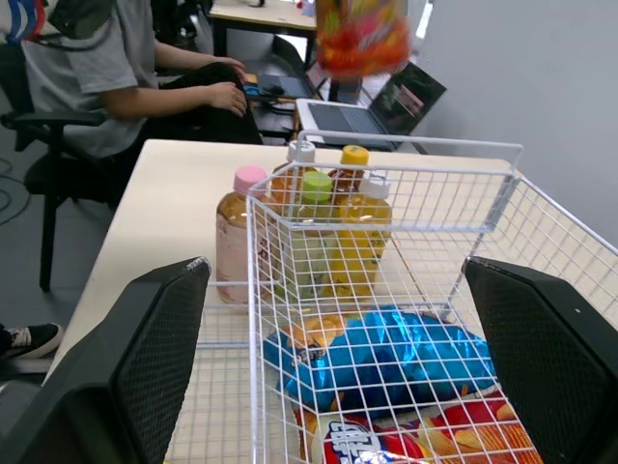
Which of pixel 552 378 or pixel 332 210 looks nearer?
pixel 552 378

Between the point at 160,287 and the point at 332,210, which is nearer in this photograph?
the point at 160,287

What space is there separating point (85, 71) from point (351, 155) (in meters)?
0.770

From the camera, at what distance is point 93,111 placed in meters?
0.944

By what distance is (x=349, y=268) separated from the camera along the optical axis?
38.5 cm

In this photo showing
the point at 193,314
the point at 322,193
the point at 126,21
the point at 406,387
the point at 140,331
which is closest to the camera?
the point at 140,331

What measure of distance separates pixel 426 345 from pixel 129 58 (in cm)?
97.5

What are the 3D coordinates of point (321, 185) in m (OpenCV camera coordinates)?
(0.008, -0.046, 0.341)

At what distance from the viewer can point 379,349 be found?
0.270 m

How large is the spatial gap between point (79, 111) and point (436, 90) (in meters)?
0.926

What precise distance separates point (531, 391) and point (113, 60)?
1.020 metres

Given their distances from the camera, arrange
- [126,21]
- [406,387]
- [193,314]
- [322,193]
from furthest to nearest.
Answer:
[126,21] → [322,193] → [406,387] → [193,314]

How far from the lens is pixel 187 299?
3.27 inches

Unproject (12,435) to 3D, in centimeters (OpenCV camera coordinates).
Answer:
(-3.9, 2.6, 4.9)

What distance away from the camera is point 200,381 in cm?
32.7

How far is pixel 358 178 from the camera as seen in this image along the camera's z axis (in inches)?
14.95

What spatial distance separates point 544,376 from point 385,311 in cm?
21.7

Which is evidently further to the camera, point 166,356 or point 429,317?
point 429,317

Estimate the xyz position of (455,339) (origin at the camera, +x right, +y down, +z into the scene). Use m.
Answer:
(0.106, 0.077, 0.279)

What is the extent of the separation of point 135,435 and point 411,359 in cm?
24.0

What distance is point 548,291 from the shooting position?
0.072 m

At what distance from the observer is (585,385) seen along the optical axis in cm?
6.1

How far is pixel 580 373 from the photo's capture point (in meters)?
0.062
